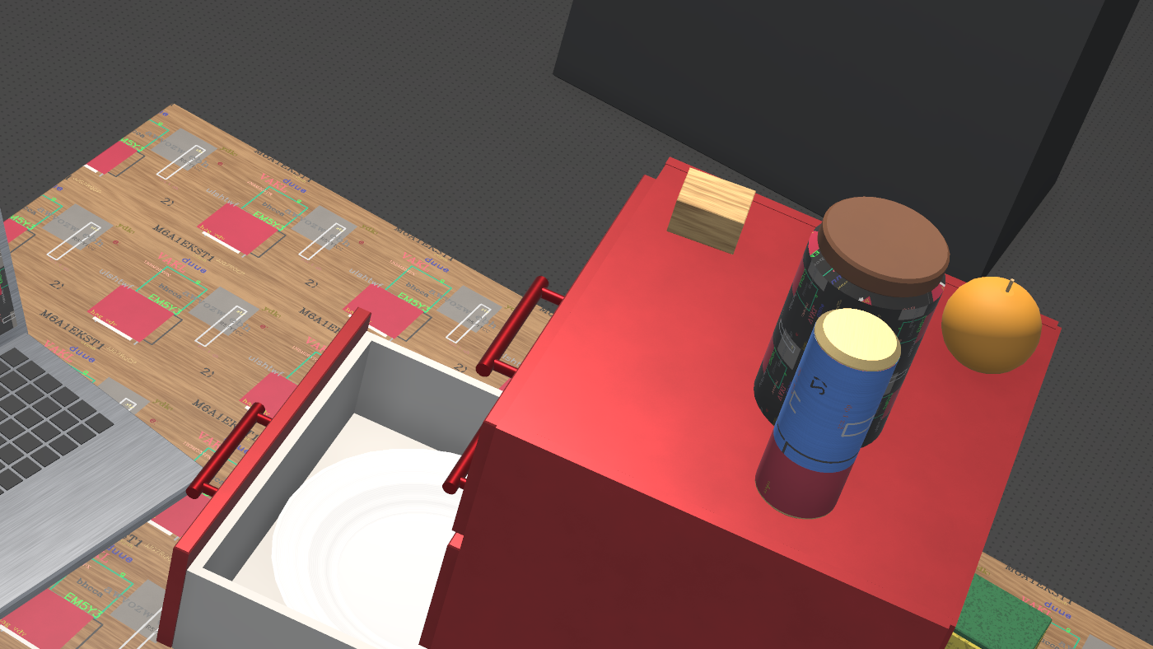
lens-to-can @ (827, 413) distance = 4.7 feet
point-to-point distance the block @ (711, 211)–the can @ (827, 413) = 0.9 feet
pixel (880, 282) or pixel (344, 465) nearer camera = pixel (880, 282)
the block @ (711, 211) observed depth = 5.4 feet
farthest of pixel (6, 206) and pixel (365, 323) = pixel (6, 206)
